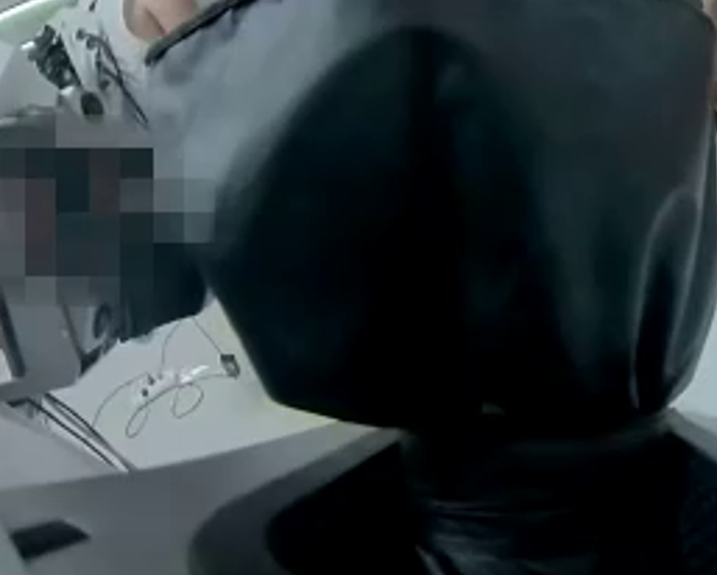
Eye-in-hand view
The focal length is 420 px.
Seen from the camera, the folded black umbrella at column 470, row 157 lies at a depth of 6.8 cm.
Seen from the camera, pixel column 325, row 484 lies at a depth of 8.3 cm.
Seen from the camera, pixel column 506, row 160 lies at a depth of 6.6 cm.
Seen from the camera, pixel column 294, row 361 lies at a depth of 9.4 cm.
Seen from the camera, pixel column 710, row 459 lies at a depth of 6.2 cm.
